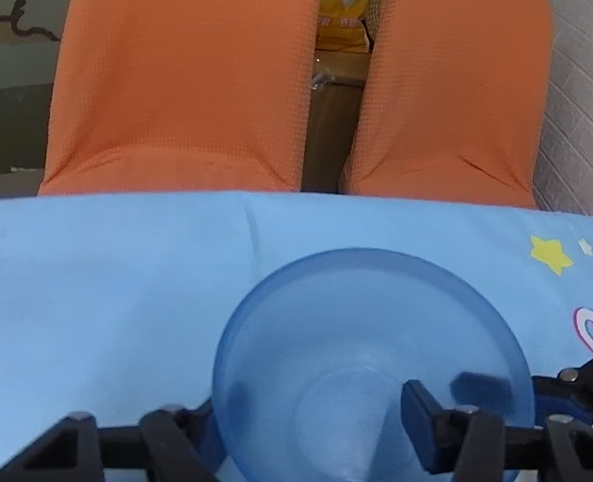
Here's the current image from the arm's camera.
Operator: How far away does the translucent blue bowl located at (368,340) sit from the point where this was shot in centimeters?
Robot: That's 14.2 centimeters.
Operator: If you measured from the camera, how much farther would the blue star-print tablecloth located at (73,294) be than the surface at (292,360) in centimeters?
Robot: by 4.9 centimeters
Operator: Tell me: the surface at (25,24) or the surface at (188,25), which is nearer the camera?
Robot: It looks like the surface at (188,25) is nearer.
